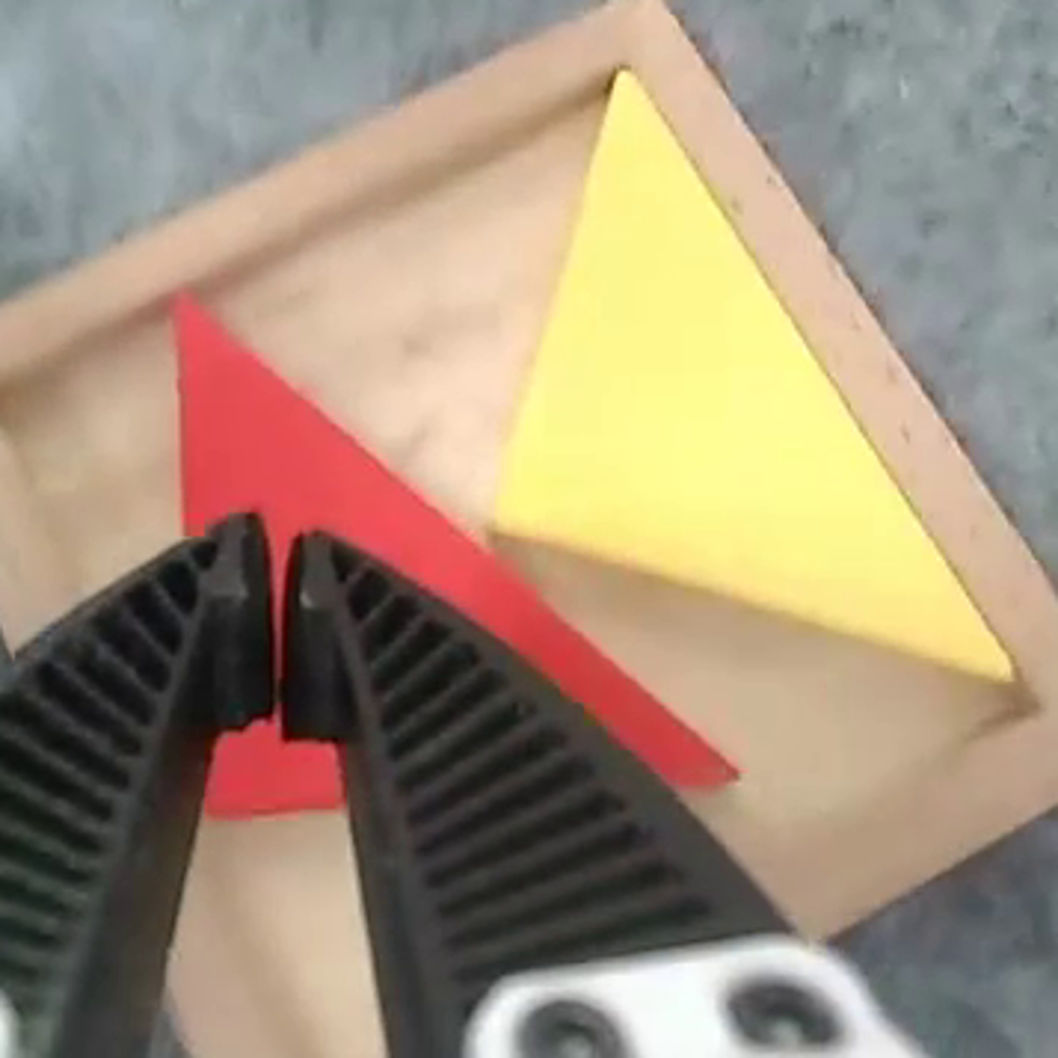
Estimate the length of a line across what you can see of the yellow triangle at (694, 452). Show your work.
Physical size ≈ 4.3 cm
Opposite edges: (555, 541), (822, 371)
Apparent size = √((822 − 555)² + (541 − 371)²) = 317 px
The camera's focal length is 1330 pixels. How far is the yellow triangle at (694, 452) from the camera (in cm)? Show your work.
Distance from the camera = focal length × physical size ÷ apparent size = 1330 × 4.3 ÷ 317 = 18.0 cm
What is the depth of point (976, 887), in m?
0.171
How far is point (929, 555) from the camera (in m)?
0.175
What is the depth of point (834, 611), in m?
0.173
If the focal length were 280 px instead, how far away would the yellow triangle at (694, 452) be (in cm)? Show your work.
Distance from the camera = focal length × physical size ÷ apparent size = 280 × 4.3 ÷ 317 = 3.8 cm
